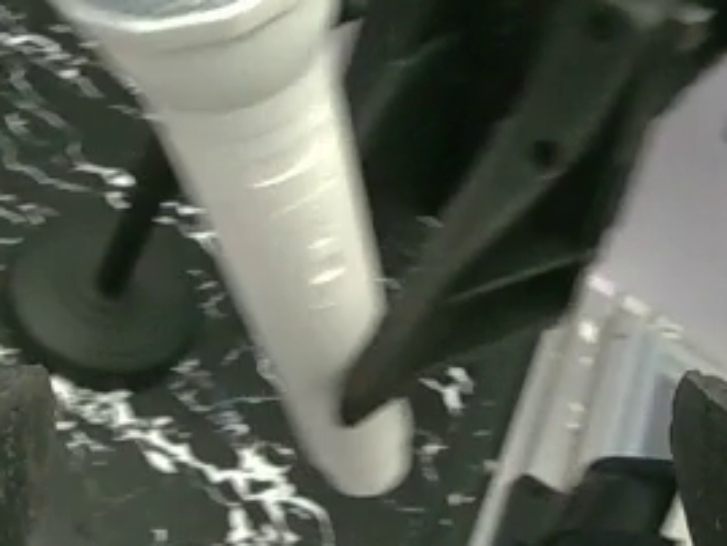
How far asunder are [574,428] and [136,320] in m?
0.30

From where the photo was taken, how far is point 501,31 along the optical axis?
0.28 metres

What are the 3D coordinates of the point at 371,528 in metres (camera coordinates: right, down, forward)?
(0.005, 0.141, 0.587)

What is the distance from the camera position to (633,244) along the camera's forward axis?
2.475 ft

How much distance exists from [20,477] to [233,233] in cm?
9.3

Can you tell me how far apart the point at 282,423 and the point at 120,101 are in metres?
0.24

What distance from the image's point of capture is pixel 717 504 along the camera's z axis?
13.2 centimetres

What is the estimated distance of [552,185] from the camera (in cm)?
27.0

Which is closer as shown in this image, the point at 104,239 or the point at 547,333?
the point at 104,239

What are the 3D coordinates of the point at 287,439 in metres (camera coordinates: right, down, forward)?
(-0.042, 0.093, 0.595)

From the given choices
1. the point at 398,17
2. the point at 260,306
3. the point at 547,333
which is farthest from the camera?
the point at 547,333

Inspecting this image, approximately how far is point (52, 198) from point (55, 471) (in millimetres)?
171

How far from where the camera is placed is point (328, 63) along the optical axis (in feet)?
0.63

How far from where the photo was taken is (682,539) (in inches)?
18.36

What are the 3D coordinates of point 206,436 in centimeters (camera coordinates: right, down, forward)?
(-8.5, 8.8, 57.5)

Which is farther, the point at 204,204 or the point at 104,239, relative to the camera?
the point at 104,239

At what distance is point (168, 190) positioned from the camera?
50.5 centimetres

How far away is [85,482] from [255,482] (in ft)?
0.30

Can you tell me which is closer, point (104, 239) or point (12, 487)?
point (12, 487)

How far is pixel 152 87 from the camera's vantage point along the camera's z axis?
186 millimetres

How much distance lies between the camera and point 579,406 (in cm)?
71.0

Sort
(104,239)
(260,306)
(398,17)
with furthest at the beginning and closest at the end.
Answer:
(104,239)
(398,17)
(260,306)

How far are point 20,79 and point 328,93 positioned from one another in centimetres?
51.2
